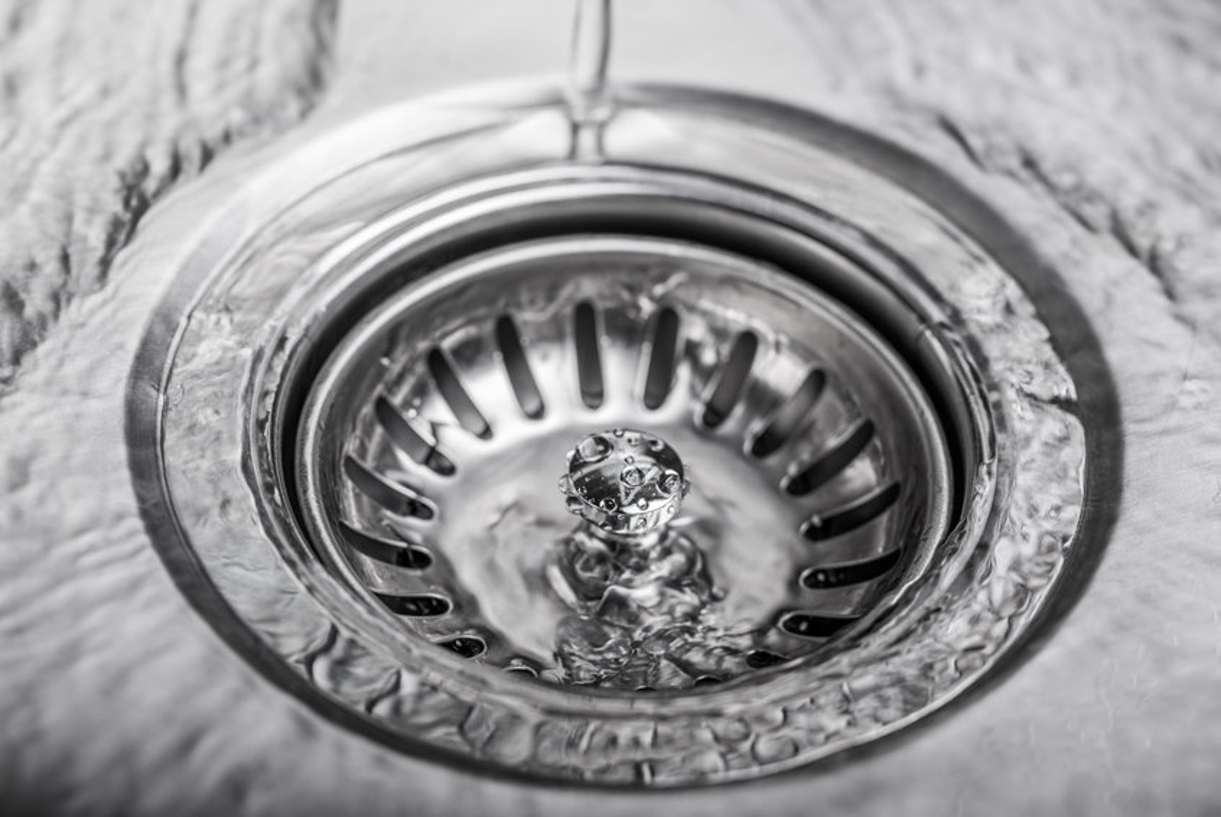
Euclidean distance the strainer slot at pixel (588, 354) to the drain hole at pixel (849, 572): 2.0 inches
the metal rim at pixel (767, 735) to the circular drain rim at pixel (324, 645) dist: 1.9 inches
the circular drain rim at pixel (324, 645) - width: 4.1 inches
